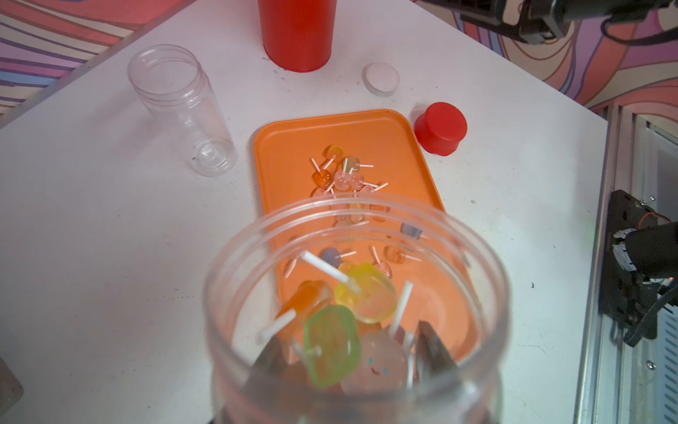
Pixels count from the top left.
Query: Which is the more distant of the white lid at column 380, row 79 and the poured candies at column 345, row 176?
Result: It's the white lid.
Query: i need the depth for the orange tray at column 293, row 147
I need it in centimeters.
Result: 31.3 centimeters, roughly.
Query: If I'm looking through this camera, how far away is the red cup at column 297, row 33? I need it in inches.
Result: The camera is 12.5 inches from the red cup at column 297, row 33.
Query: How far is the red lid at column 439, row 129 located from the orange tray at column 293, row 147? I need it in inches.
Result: Roughly 8.0 inches in a straight line.
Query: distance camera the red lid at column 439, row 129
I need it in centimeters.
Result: Somewhere near 33.1 centimeters.
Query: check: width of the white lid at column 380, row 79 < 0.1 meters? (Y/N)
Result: Y
